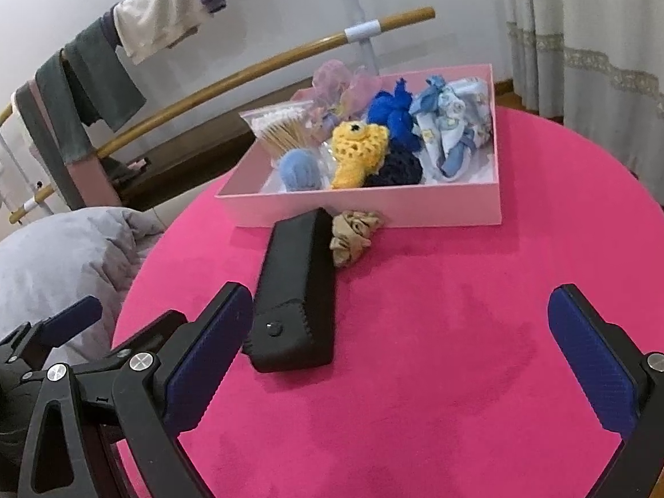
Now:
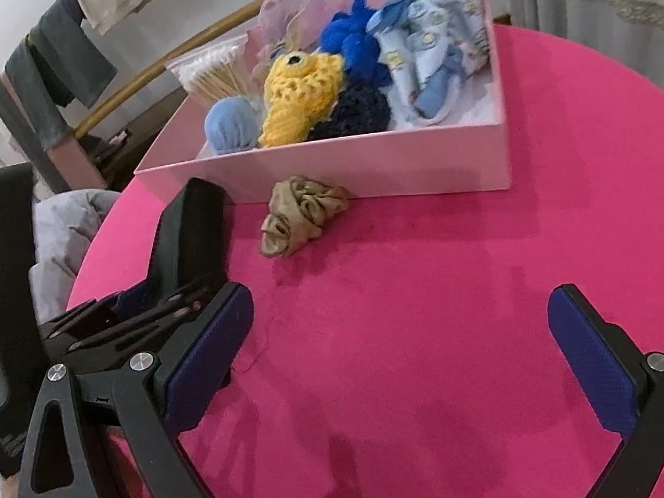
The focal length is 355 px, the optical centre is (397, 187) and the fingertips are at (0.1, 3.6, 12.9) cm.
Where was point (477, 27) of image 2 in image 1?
[485, 113]
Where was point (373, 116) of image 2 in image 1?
[411, 174]
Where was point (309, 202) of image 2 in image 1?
[368, 227]
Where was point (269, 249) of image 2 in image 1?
[337, 261]
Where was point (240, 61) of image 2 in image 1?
[303, 120]
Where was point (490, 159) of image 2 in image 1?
[489, 204]
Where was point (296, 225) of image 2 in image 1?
[358, 242]
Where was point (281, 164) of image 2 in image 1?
[342, 201]
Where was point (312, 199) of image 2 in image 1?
[365, 227]
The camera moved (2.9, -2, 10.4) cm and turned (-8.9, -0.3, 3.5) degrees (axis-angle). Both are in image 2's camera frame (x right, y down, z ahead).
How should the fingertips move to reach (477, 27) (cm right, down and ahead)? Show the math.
Match in image 1: (485, 113)
Lens distortion: too large to triangulate
Depth ≈ 23.7 cm
Right of the camera ≈ 5.9 cm
Down from the camera ≈ -11.8 cm
From the fingertips = (right, down, depth) − fingertips = (5.9, -11.8, 23.7) − (0.1, 3.6, 12.9) = (5.8, -15.4, 10.8) cm
Between the fingers? no
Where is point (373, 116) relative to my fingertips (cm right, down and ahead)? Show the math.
Match in image 1: (411, 174)
Lens distortion: small
Without the rotation = (411, 174) rotated by (8.9, 0.3, -3.5) degrees = (411, 117)
Disparity in x = 411 − 373 = 38 px
Pixels from centre = 411 − 397 = 14 px
Depth = (focal length × move right − pixels from centre × move ahead) ÷ disparity = (355 × 2.9 − 14 × 10.4) ÷ 38 = (1029.5 − 145.6) ÷ 38 = 883.9 ÷ 38 = 23.3 cm
Right of the camera = (x − centre x) × depth ÷ focal length = (373 − 397) × 23.3 ÷ 355 = -1.6 cm
Down from the camera = (y − centre y) × depth ÷ focal length = (116 − 187) × 23.3 ÷ 355 = -4.7 cm
From the fingertips = (right, down, depth) − fingertips = (-1.6, -4.7, 23.3) − (0.1, 3.6, 12.9) = (-1.7, -8.3, 10.4) cm
Between the fingers? no
